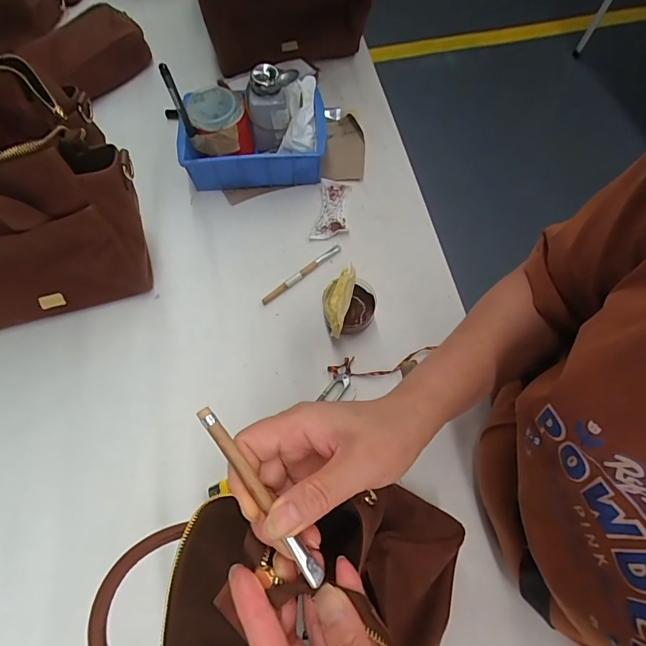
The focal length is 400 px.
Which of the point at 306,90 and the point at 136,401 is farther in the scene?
the point at 306,90

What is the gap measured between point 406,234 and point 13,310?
1.685ft

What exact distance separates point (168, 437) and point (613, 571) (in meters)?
0.409

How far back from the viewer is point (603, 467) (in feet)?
0.687

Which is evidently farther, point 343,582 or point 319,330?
point 319,330

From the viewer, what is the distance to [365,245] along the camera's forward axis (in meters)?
0.551

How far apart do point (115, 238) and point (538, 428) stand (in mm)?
454

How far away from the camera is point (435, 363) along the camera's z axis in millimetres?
295

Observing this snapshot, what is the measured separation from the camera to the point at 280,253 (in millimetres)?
556

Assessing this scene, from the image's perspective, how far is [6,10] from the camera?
0.654 metres

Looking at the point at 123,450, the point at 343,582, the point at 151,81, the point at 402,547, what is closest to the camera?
the point at 343,582

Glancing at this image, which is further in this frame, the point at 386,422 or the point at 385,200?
the point at 385,200

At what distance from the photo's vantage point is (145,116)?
664 millimetres

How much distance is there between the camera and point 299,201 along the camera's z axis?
0.587 metres

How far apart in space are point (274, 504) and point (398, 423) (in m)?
0.083

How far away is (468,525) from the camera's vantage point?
449 mm

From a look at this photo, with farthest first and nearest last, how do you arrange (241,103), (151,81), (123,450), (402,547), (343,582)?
1. (151,81)
2. (241,103)
3. (123,450)
4. (402,547)
5. (343,582)

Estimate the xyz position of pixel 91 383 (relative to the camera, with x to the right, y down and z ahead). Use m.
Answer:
(-0.276, 0.072, 0.474)

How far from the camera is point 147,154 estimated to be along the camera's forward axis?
69.6 centimetres

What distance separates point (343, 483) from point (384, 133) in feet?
1.895

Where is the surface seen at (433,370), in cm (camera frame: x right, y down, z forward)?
(8.0, 3.5, 28.8)

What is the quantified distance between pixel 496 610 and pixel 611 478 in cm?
28.8

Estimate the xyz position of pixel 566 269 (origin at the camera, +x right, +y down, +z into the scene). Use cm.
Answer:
(18.5, -4.0, 30.3)
